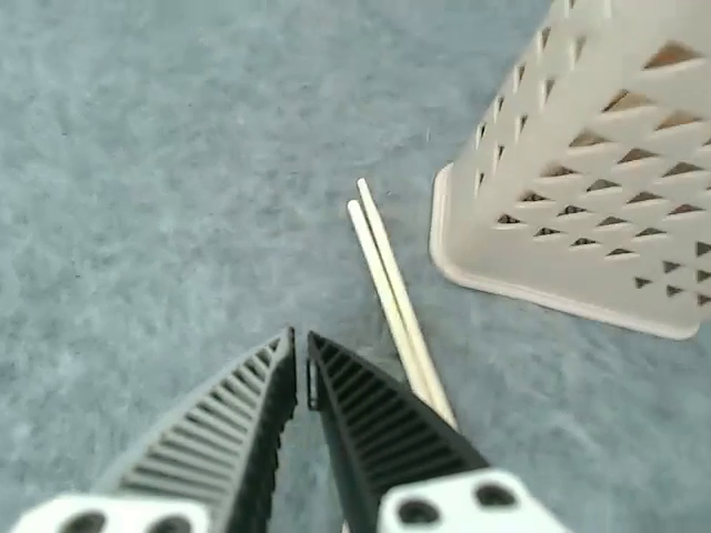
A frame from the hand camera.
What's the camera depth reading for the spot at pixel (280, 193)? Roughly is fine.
9 in

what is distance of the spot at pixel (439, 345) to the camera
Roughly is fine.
9 in

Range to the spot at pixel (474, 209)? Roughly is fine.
8 in

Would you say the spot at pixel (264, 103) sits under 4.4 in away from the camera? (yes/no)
no

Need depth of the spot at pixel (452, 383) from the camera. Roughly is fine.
8 in

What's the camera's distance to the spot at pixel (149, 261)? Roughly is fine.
8 in

